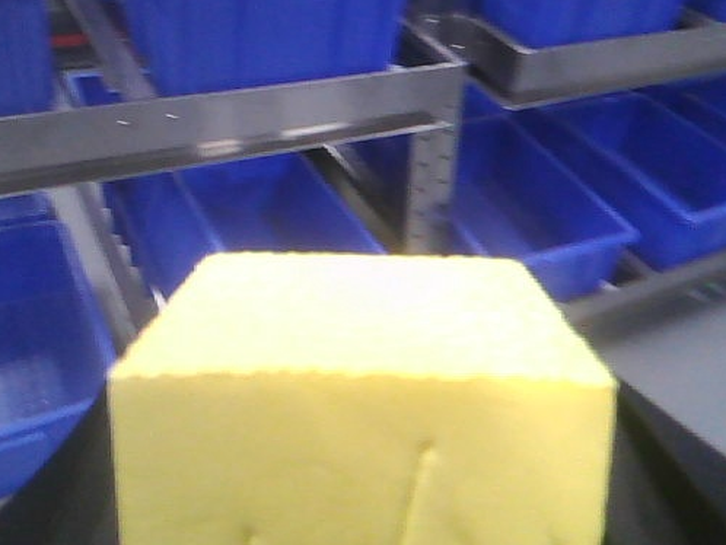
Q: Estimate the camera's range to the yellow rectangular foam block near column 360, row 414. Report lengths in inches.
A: Approx. 3.1 in
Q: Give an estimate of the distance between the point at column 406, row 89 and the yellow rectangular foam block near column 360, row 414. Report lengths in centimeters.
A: Approx. 99.2 cm
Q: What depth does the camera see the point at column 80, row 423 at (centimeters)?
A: Approx. 10.4 cm
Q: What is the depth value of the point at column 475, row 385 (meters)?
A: Approx. 0.079 m
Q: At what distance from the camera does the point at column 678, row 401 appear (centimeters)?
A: Approx. 158.8 cm
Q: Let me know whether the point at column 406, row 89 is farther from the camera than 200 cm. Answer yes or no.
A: No
